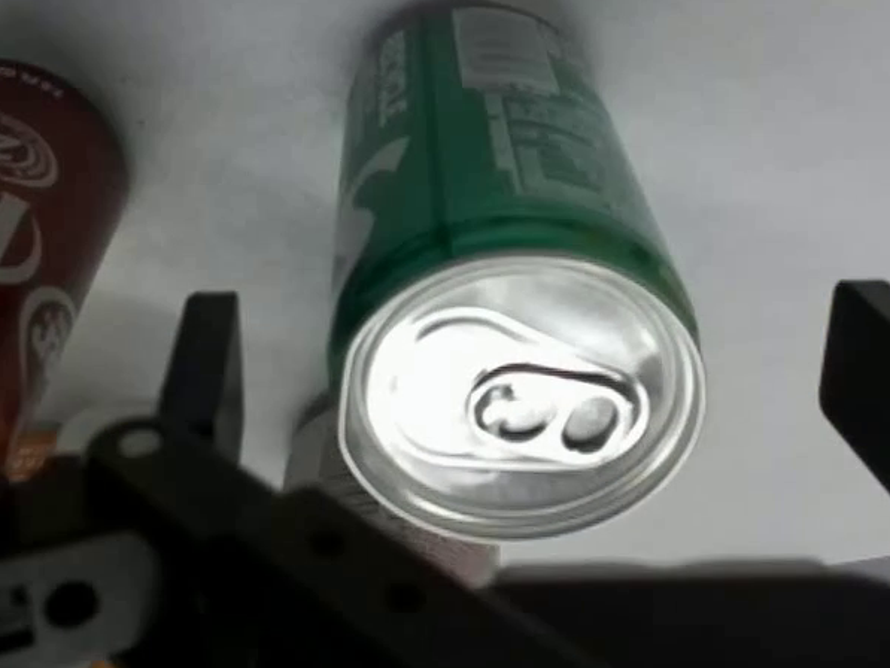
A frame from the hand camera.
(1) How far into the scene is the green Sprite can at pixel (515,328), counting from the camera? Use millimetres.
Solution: Maybe 150 millimetres.
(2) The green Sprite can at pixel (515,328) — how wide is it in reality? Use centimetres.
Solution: Roughly 4.7 centimetres.
